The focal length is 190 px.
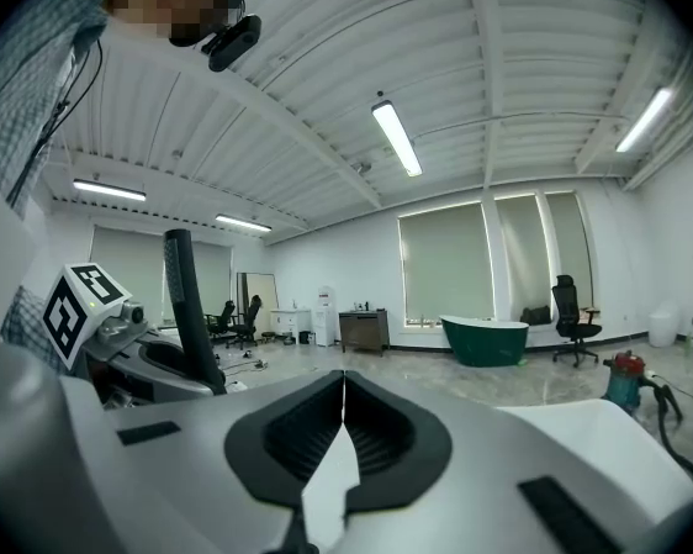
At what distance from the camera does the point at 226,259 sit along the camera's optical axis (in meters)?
4.696

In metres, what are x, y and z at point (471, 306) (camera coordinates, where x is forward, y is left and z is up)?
(2.933, -2.230, -0.525)

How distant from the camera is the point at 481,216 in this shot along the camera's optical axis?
9.492 feet

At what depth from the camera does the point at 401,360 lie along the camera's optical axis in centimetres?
285.2

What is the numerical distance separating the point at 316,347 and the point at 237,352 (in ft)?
5.477

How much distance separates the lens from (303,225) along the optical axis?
445.9 cm

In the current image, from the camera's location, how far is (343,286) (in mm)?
4182

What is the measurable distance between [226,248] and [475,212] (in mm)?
6103

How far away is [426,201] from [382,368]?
10.375ft

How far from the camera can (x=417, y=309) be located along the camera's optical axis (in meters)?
3.440

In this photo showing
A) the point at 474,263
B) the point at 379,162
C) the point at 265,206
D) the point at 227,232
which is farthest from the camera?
the point at 227,232

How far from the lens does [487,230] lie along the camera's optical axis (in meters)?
2.783

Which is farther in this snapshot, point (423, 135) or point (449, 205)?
point (449, 205)

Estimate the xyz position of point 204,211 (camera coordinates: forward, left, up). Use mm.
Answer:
(3392, 3173, 1469)

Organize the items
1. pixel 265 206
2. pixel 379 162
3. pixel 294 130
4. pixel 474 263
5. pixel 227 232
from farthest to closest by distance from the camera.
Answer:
1. pixel 227 232
2. pixel 265 206
3. pixel 474 263
4. pixel 379 162
5. pixel 294 130

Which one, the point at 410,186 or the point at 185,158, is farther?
the point at 410,186

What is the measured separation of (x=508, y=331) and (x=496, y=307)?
2.703 feet

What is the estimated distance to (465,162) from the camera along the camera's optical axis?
2370mm

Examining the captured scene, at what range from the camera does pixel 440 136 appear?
6.275ft

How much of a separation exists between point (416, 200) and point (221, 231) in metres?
4.997

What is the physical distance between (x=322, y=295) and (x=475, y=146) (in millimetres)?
3968

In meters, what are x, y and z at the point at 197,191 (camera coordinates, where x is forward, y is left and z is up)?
(2.413, 2.460, 1.423)

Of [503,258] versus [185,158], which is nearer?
[185,158]
